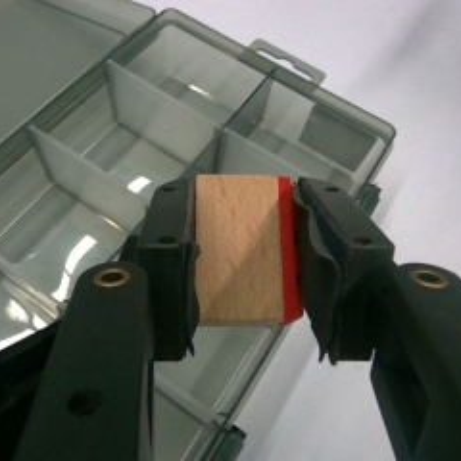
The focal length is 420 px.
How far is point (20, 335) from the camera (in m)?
0.173
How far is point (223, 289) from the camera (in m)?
0.098
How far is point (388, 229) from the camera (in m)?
0.214
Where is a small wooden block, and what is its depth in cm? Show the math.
Pixel: (242, 218)
Edge pixels: (248, 175), (248, 323)
Size in pixels = 323 - 175 = 148 px
Actual size ≈ 3.5 cm
Distance from the camera = focal length × actual size / size in pixels = 420 × 3.5 / 148 = 9.9 cm
